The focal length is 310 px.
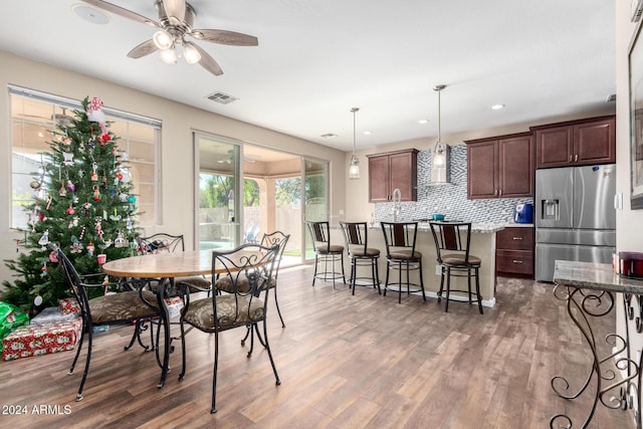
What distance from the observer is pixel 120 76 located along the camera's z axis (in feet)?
11.7

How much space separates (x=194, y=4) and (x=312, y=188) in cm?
477

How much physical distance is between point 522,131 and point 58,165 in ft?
21.8

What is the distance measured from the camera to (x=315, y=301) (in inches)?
150

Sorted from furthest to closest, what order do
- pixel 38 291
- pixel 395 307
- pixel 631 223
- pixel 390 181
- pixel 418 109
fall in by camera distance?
pixel 390 181 → pixel 418 109 → pixel 395 307 → pixel 38 291 → pixel 631 223

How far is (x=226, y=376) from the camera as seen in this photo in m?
2.09

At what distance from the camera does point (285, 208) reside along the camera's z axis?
8008 millimetres

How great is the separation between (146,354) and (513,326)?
329cm

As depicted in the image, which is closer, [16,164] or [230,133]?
[16,164]

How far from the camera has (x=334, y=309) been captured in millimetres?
3488

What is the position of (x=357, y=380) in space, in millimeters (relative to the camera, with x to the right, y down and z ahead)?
(234, 1088, 2016)

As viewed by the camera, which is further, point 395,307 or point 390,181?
point 390,181

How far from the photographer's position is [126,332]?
292 centimetres

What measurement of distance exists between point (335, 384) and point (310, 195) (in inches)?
202

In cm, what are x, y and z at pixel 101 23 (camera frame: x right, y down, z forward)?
(-182, -158, 254)

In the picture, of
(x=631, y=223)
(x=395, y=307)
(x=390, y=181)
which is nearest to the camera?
(x=631, y=223)

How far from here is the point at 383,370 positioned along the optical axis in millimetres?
2145

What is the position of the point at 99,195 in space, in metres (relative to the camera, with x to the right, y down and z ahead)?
(-2.23, -0.19, 3.09)

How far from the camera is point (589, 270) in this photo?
1557 mm

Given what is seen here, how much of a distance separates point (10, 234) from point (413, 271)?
453 cm

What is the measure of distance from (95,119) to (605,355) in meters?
4.95

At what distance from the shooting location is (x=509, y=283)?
4746 millimetres

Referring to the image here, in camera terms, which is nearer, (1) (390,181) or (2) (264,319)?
(2) (264,319)
